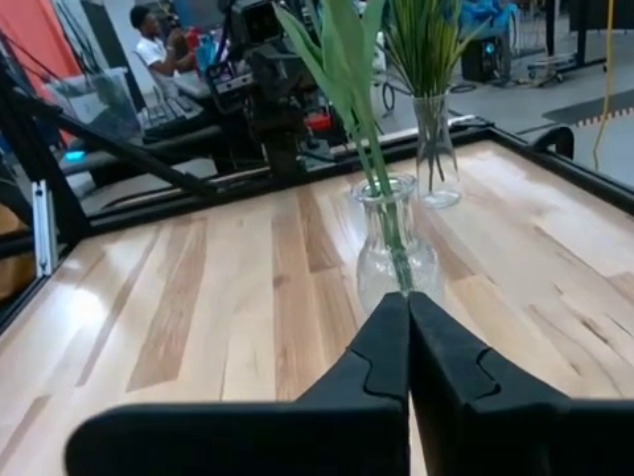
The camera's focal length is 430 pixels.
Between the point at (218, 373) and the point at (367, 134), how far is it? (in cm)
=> Best guess: 24.3 cm.
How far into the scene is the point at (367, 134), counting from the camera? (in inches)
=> That's 11.5 in.
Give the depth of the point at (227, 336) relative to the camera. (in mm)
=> The depth is 428 mm.
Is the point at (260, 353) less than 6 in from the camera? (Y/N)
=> N
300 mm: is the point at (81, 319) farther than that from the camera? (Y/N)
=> Y
